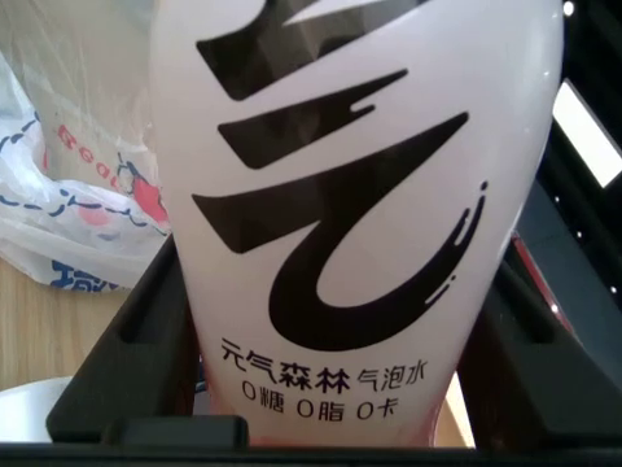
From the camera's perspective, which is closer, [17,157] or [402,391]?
[402,391]

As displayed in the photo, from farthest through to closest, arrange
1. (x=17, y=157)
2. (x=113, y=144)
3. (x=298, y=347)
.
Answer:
(x=113, y=144) → (x=17, y=157) → (x=298, y=347)

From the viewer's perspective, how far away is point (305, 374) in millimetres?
76

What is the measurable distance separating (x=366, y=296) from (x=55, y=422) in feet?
0.169

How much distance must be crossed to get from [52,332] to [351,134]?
193mm

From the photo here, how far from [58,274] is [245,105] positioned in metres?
0.178

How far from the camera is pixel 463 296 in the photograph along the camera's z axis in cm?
7.4

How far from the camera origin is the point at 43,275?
0.610 feet

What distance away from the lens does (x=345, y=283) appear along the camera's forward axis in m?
0.066

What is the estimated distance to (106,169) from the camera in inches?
11.29

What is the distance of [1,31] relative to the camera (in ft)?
0.766

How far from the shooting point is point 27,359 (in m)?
0.171

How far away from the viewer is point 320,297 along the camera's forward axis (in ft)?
0.222

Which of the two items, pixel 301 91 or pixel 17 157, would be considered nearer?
pixel 301 91

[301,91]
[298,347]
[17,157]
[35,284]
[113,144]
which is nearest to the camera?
[301,91]

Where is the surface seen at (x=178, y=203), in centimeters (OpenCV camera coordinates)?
(-2.2, -0.5, 6.8)

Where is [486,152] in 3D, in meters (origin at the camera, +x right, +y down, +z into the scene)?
(0.024, -0.011, 0.059)

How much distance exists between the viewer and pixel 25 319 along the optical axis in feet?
0.584

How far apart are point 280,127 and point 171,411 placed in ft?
0.167

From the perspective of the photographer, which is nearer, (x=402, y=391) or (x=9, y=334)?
(x=402, y=391)

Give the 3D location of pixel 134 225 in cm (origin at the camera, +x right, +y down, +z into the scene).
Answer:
(-7.9, -0.4, 18.6)
